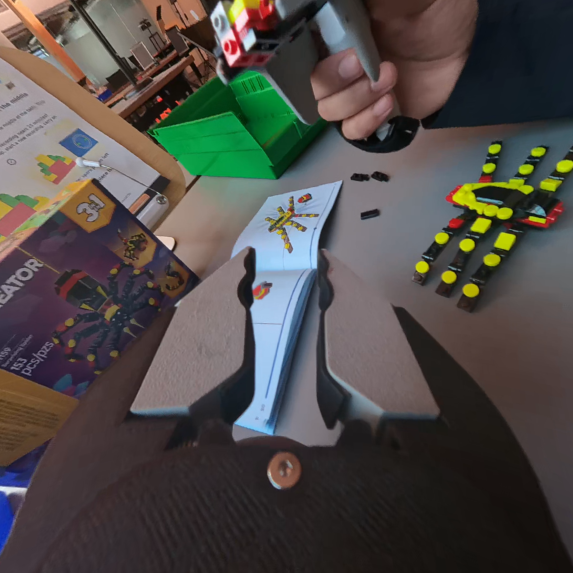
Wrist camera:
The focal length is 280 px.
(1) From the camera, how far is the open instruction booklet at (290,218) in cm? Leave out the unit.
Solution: 30.0
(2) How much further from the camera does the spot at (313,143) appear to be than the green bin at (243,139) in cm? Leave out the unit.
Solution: 6.3
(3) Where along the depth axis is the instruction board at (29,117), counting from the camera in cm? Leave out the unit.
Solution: 28.8
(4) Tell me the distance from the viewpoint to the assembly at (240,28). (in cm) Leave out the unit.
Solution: 9.5
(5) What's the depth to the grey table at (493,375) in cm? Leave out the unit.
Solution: 14.8
